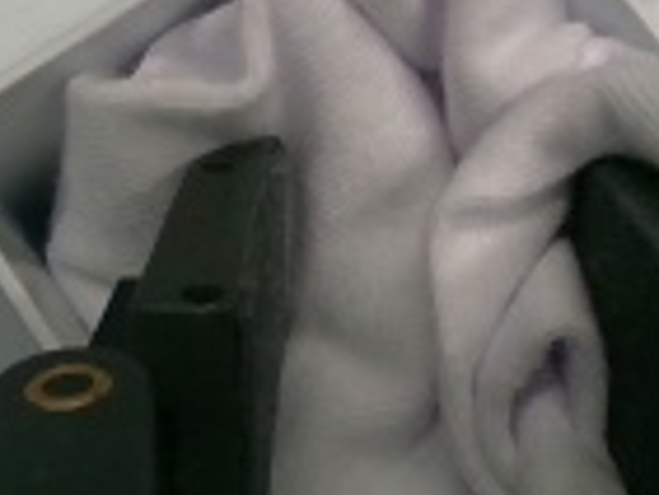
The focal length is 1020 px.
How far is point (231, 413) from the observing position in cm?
7.4

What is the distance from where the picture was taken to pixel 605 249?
0.090 metres

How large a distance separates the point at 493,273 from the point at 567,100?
18 mm

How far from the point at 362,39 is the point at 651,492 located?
0.234ft

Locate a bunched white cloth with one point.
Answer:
[441, 310]

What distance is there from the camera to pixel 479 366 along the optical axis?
96 mm

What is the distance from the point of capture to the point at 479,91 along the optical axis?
125mm

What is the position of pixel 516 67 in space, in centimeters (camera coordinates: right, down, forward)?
(2.3, -2.2, 12.5)

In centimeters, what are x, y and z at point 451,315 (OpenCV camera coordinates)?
(1.1, 0.6, 9.6)

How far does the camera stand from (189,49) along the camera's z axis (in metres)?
0.132

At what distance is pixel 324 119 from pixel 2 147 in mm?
47

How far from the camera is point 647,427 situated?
0.267 feet

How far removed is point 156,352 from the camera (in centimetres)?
7.2

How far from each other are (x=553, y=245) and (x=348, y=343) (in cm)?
3.2

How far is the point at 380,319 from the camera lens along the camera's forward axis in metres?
0.120
